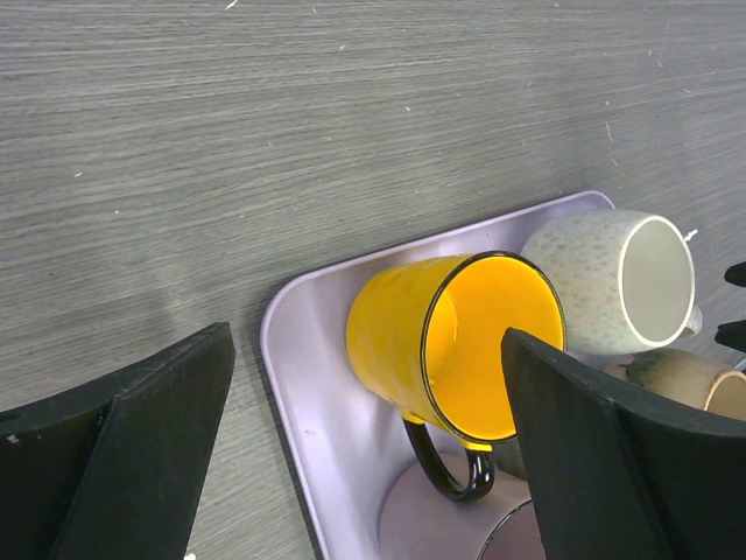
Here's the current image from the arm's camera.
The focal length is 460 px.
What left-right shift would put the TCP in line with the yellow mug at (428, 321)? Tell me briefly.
Probably 1.0 inches to the right.
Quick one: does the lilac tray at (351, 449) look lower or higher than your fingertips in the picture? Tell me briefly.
The lilac tray at (351, 449) is lower in the picture.
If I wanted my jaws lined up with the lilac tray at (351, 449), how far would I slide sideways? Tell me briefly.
0.4 inches to the left to line up with the lilac tray at (351, 449).
